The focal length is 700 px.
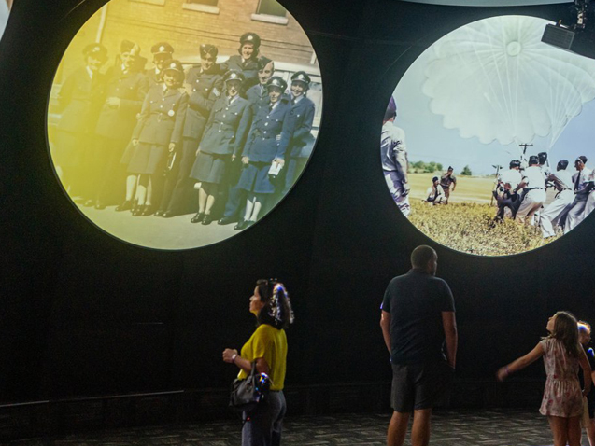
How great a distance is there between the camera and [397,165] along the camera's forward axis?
717 centimetres

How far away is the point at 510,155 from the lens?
7.24m

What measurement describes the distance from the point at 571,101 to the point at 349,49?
237 centimetres

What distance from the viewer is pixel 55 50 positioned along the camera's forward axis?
5502 millimetres

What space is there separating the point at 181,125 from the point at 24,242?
160 centimetres

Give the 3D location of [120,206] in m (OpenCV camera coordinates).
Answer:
(-1.49, -0.14, 6.07)

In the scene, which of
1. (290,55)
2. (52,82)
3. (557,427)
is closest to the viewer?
(557,427)

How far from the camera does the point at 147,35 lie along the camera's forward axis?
5.95 meters

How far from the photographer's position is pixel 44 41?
5.49 metres

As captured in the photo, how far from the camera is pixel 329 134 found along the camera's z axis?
7.06m

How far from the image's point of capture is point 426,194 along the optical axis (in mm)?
7229

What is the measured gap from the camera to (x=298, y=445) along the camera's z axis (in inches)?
213

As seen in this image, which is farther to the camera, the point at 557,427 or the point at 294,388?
the point at 294,388

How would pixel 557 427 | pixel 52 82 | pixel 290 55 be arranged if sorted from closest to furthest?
pixel 557 427 → pixel 52 82 → pixel 290 55

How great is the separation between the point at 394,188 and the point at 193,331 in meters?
2.46

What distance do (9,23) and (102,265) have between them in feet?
7.00

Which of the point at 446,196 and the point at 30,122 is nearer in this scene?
the point at 30,122

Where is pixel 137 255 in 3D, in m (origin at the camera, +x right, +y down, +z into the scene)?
(-1.44, 0.29, 6.50)

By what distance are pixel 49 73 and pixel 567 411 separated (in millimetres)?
4375

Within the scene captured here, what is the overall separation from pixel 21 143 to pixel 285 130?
2.29 meters

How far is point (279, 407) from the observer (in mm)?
3150

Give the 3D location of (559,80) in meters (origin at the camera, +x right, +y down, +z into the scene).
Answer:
(2.73, -1.49, 7.17)

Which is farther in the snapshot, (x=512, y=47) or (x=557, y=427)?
(x=512, y=47)
